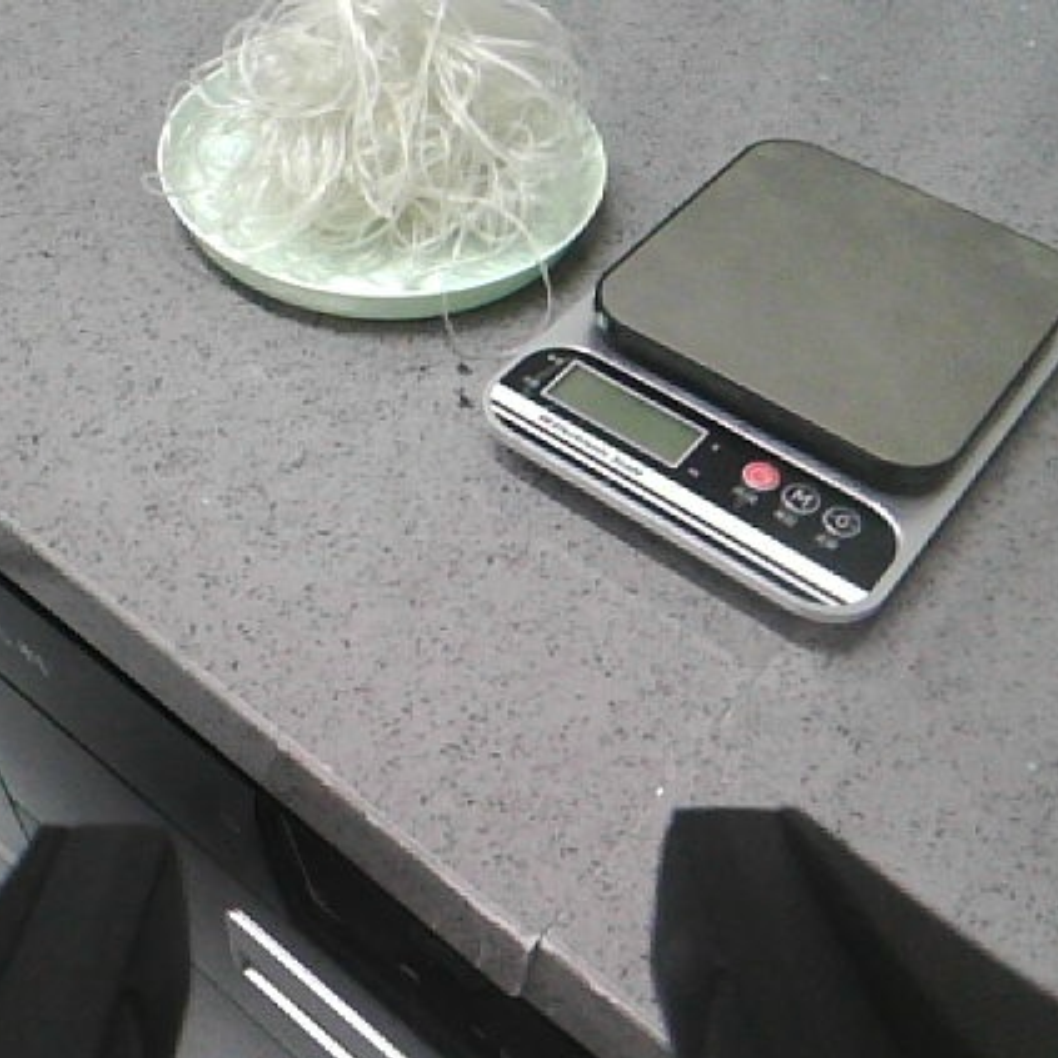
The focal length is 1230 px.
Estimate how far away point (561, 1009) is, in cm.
34.6
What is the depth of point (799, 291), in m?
0.444
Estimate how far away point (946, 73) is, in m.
0.608
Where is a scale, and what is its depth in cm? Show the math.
Location: (791, 376)
Opposite edges: (625, 255), (980, 466)
Size in pixels = sqrt((980 - 625)^2 + (466 - 255)^2) = 413 px
Actual size: about 14.2 cm
Distance from the camera = focal length * actual size / size in pixels = 1230 * 14.2 / 413 = 42.3 cm
